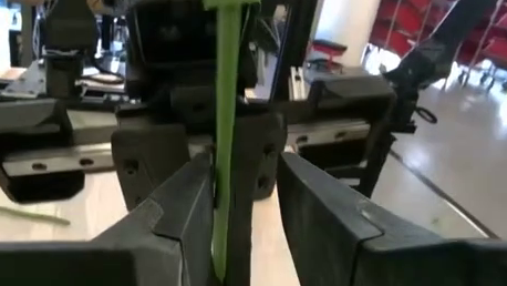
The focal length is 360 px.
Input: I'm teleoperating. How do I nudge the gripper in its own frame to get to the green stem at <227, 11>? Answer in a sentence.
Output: The move that takes the tool tip to the green stem at <227, 11>, in its own frame, is 0.6 centimetres to the left, 4.7 centimetres up and 0.1 centimetres back.
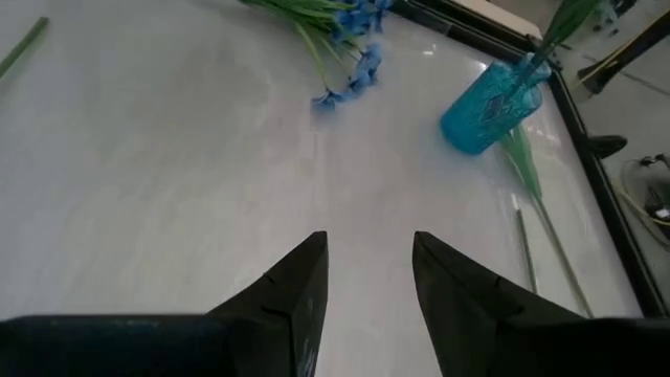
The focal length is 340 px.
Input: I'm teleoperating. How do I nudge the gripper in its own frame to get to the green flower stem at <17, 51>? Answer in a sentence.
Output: The move that takes the tool tip to the green flower stem at <17, 51>, in its own frame, is 23.6 centimetres to the left, 6.4 centimetres up and 15.7 centimetres forward.
